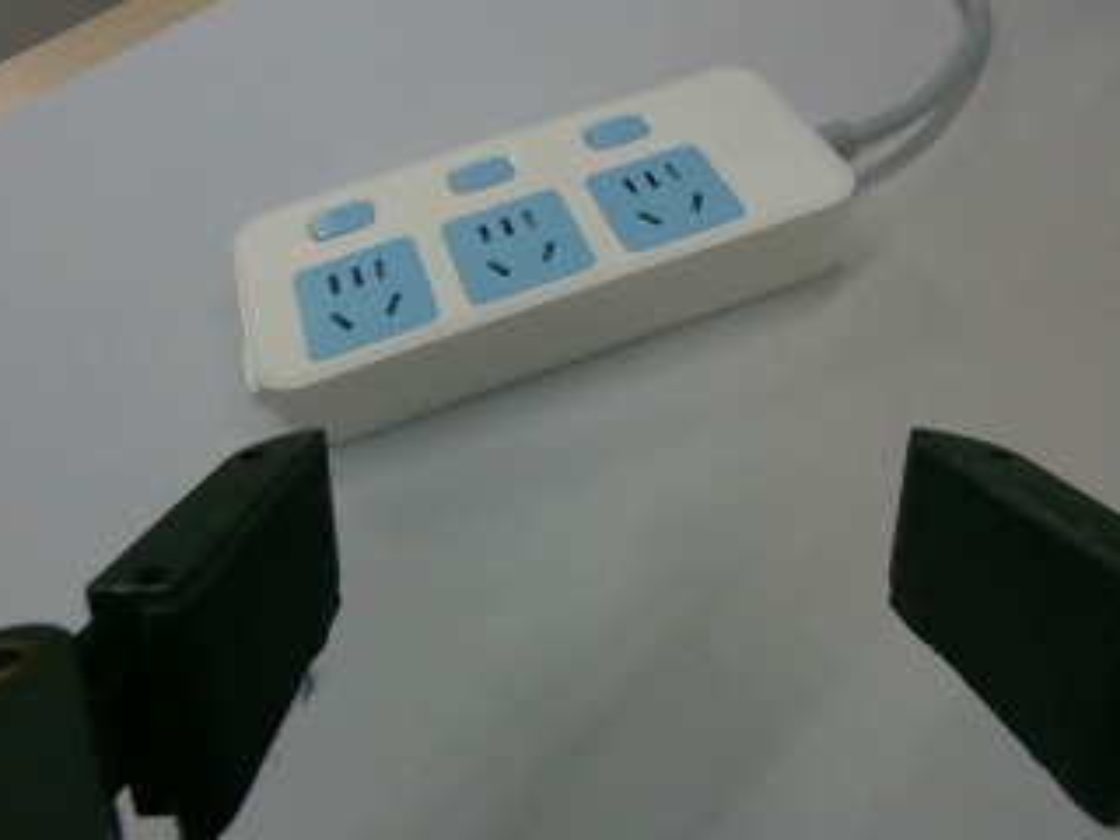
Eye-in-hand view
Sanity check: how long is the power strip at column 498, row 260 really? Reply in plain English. The actual length of the power strip at column 498, row 260 is close to 16.9cm.
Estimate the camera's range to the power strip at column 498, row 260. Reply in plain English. The distance between the lens and the power strip at column 498, row 260 is 19.9cm.
